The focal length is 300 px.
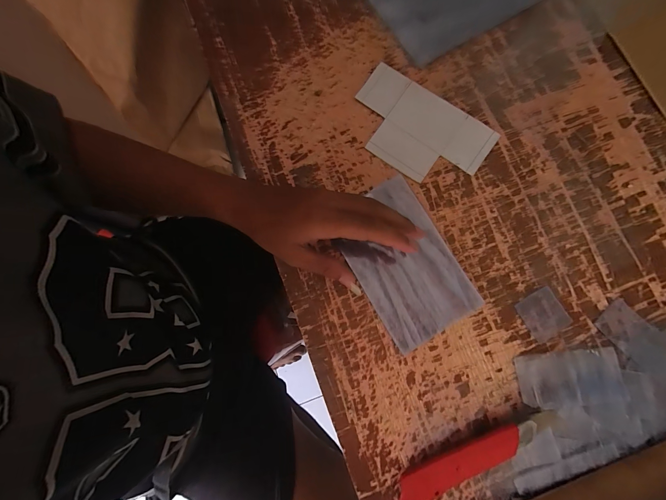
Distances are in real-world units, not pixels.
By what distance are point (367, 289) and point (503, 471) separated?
224mm

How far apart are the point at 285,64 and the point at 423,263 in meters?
0.30

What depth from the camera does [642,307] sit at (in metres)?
0.33

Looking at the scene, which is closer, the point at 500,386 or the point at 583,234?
the point at 500,386

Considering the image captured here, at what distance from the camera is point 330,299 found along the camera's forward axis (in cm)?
32.4

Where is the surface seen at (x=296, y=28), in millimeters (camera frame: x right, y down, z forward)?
(-46, -284, 380)

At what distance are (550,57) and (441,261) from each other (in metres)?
0.31

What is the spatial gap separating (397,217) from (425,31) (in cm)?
26.3

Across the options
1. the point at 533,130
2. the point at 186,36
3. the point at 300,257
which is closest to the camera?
the point at 300,257

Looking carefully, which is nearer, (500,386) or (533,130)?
(500,386)

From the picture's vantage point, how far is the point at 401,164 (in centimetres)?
34.9

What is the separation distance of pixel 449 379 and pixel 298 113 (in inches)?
13.63

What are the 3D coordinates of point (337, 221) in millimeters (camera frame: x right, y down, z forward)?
(4, -25, 263)

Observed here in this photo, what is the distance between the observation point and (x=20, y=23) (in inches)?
25.27

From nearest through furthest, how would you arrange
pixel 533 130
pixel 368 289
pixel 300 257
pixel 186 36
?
pixel 300 257 < pixel 368 289 < pixel 533 130 < pixel 186 36

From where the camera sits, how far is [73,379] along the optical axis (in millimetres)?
224

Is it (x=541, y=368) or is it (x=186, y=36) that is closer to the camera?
(x=541, y=368)

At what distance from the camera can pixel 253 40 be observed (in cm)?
37.8

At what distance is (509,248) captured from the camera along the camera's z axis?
0.34m

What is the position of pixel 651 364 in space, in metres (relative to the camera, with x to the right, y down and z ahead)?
(0.338, 0.121, 0.313)

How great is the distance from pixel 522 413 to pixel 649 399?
13.0cm

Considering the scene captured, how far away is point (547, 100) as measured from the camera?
368 mm

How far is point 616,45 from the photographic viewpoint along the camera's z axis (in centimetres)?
38.7
